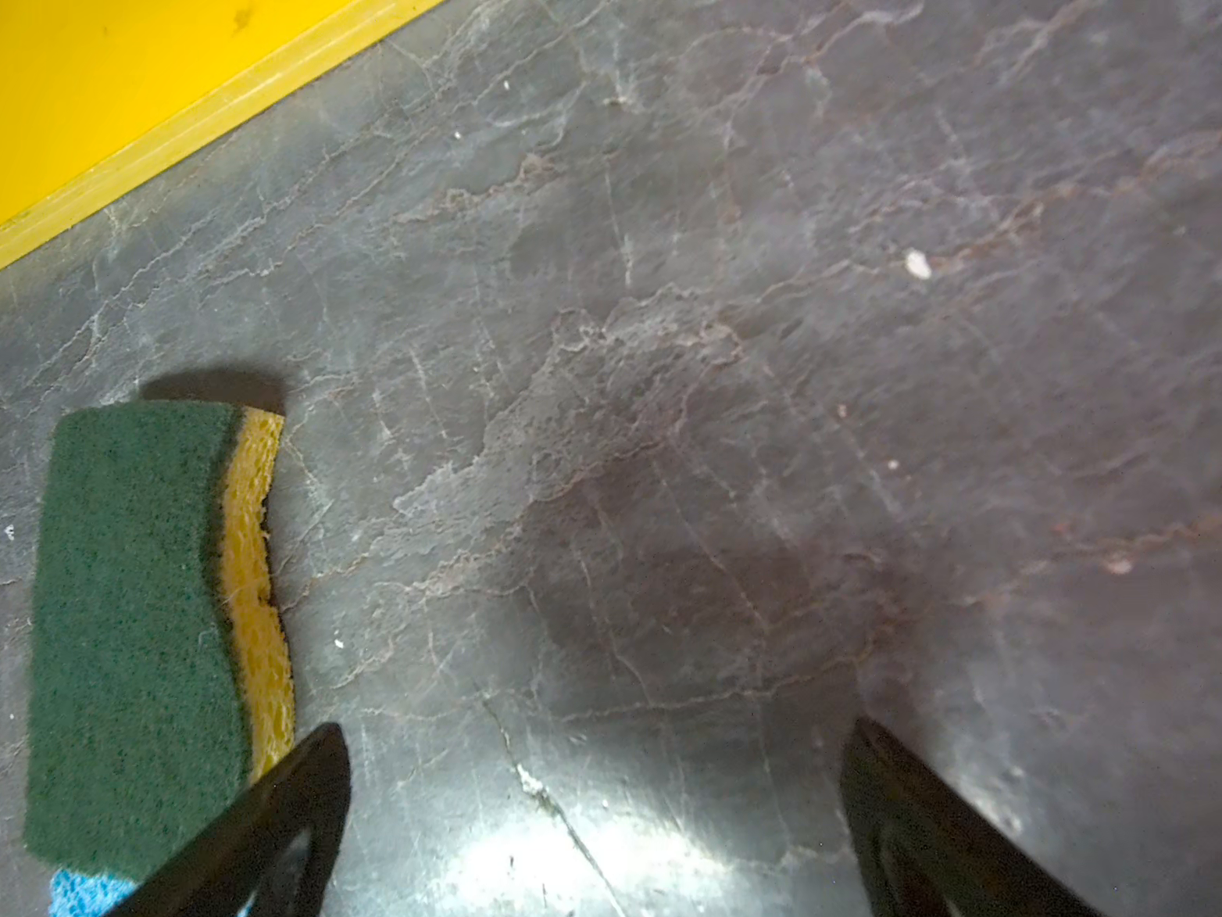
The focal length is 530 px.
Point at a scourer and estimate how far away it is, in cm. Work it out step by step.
Position in the image: (162, 698)
Endpoints: (33, 636), (283, 644)
Apparent size = sqrt((283 - 33)^2 + (644 - 636)^2) = 250 px
Real size: about 6.6 cm
Distance = focal length * real size / apparent size = 530 * 6.6 / 250 = 14.0 cm
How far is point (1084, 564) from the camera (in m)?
0.099
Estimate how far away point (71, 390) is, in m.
0.185
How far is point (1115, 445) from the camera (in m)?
0.099
